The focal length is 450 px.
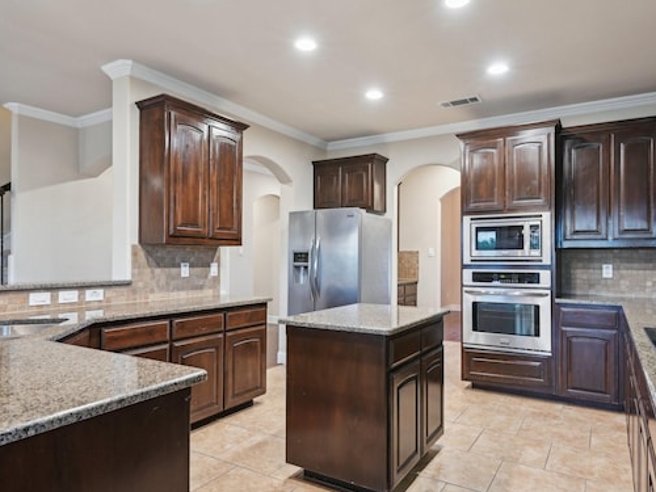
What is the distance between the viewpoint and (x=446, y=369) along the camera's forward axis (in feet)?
16.3

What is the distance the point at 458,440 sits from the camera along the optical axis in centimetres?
303

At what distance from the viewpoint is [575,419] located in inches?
134

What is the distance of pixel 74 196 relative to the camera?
16.4 ft

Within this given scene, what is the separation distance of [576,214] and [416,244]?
454cm

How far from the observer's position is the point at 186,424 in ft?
4.31

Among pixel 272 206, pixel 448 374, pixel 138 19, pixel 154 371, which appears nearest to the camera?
pixel 154 371

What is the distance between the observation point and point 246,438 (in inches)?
122

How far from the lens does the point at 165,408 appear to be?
125cm

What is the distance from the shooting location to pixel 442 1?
261 cm

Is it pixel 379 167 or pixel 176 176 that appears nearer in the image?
pixel 176 176

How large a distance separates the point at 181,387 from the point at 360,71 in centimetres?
299

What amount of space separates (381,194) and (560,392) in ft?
8.93

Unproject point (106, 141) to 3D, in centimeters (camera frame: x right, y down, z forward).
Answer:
(-229, -109, 483)

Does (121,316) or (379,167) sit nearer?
(121,316)

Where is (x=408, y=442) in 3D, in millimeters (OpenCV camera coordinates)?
(438, 1064, 2415)

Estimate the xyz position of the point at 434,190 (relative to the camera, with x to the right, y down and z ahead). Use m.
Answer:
(1.96, -1.00, 8.23)

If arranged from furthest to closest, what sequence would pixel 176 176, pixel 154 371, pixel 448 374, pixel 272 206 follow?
1. pixel 272 206
2. pixel 448 374
3. pixel 176 176
4. pixel 154 371

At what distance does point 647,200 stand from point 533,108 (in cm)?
133

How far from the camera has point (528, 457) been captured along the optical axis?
2.76 metres

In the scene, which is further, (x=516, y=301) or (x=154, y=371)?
(x=516, y=301)

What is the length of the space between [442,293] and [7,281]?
6929mm

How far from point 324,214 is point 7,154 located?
157 inches
